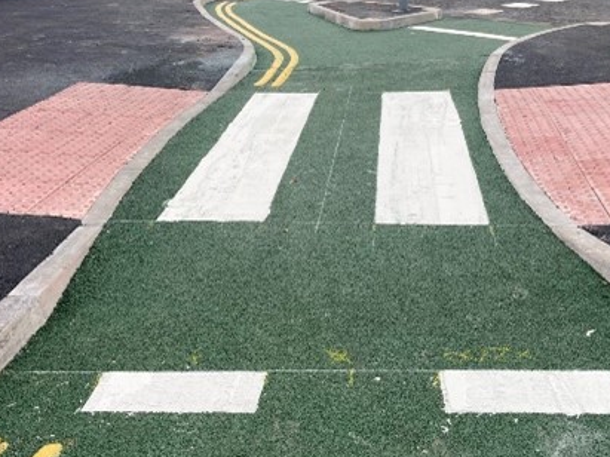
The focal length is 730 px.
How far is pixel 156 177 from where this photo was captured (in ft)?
21.6

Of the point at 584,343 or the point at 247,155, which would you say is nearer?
the point at 584,343

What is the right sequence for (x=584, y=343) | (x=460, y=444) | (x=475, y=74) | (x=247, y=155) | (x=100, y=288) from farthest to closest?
1. (x=475, y=74)
2. (x=247, y=155)
3. (x=100, y=288)
4. (x=584, y=343)
5. (x=460, y=444)

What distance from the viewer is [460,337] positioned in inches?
161

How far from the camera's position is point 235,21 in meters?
14.5

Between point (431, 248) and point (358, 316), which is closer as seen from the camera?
point (358, 316)

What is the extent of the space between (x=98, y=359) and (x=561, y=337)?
2.58 metres

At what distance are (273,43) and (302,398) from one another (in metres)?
9.60

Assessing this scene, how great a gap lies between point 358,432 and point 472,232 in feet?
7.86

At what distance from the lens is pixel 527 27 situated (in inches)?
519

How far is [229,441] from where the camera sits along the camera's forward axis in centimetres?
337

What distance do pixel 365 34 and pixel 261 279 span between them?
8754mm

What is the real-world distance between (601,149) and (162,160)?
163 inches

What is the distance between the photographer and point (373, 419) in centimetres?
346

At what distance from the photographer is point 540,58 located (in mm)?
10172

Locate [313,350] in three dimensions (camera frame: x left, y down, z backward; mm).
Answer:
(-51, 678, -4031)

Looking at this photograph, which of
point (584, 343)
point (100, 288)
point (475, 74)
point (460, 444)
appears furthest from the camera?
point (475, 74)

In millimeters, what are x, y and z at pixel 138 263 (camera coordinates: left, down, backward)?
(1146, 243, -5127)

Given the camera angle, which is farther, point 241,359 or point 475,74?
point 475,74

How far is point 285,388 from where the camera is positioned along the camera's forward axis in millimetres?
3725

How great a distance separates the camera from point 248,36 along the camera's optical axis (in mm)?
12998

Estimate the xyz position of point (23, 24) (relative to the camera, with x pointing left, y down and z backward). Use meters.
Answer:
(5.16, -3.75, -13.81)

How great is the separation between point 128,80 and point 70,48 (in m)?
2.59
